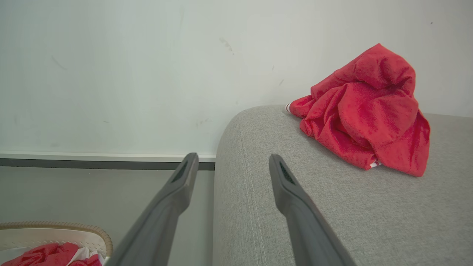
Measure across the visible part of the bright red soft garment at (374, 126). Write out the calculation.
Real size ≈ 15.9 cm
Opposite edges: (337, 70), (406, 173)
Size in the image = √((406 − 337)² + (173 − 70)²) = 124 px
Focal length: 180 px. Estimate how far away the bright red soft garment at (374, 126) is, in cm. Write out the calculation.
Depth = focal length × real size ÷ size in the image = 180 × 15.9 ÷ 124 = 23.1 cm
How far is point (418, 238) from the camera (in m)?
0.150
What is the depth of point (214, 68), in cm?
47.2
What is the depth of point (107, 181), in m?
0.601
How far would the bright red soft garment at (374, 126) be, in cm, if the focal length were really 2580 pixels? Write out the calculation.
Depth = focal length × real size ÷ size in the image = 2580 × 15.9 ÷ 124 = 330.8 cm
